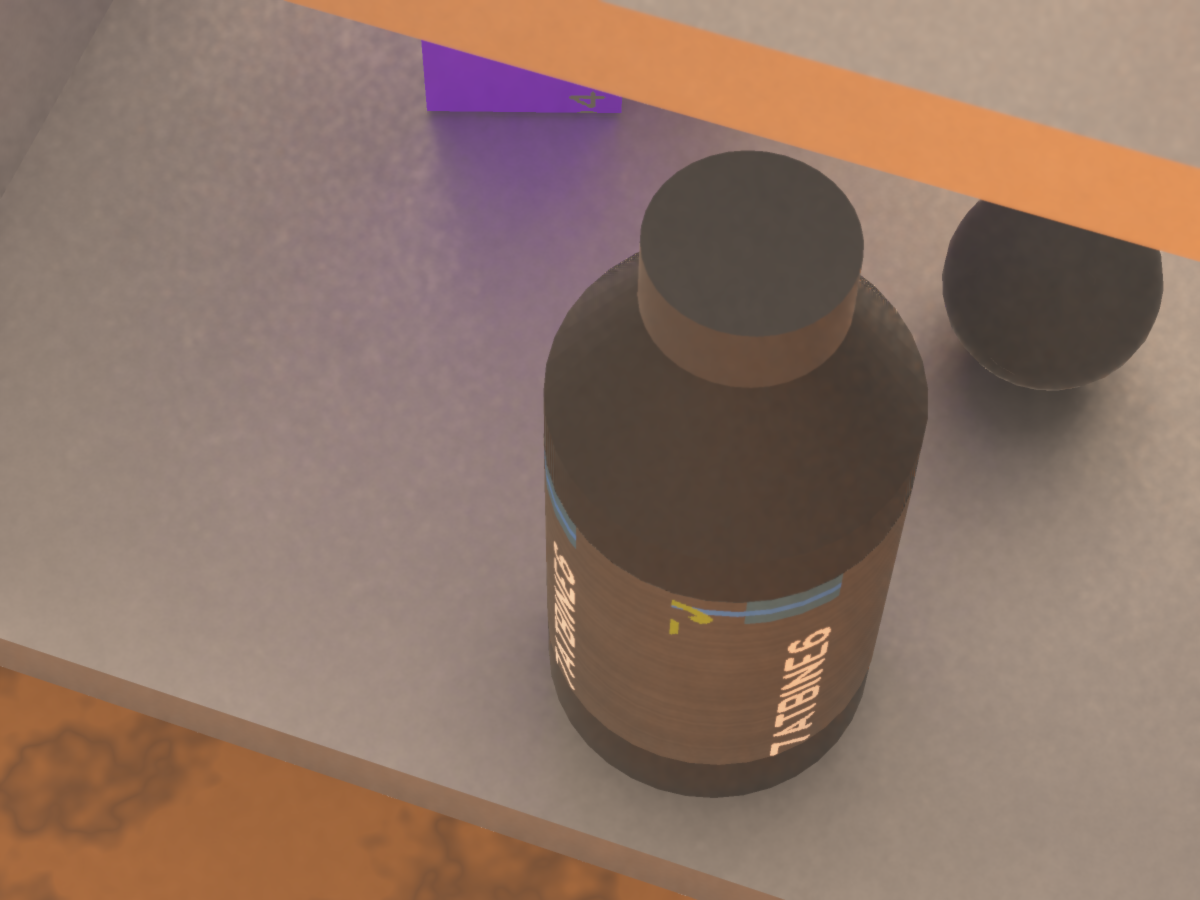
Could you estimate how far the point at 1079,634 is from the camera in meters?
0.46

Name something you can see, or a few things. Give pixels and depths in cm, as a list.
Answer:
- ball (1047, 297): 45.1 cm

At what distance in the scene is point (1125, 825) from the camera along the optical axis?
1.440ft

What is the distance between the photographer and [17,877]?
0.45m

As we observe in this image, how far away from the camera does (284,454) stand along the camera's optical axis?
473mm

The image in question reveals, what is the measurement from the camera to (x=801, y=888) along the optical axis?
43.3 centimetres

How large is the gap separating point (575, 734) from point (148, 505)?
0.295 ft

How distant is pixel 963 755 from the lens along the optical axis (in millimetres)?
445

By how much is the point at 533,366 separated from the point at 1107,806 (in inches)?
5.22

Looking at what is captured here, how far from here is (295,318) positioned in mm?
488

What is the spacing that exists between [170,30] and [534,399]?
0.376ft

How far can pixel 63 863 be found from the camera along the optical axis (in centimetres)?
44.9

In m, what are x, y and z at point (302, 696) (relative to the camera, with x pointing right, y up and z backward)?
(-0.052, -0.043, -0.450)

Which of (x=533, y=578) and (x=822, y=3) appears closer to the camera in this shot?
(x=822, y=3)

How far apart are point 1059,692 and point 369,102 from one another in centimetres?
18.0

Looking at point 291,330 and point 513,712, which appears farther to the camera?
point 291,330

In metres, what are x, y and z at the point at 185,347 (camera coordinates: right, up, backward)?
(-0.078, 0.019, -0.485)

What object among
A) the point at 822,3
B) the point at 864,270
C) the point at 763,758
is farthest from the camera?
the point at 864,270
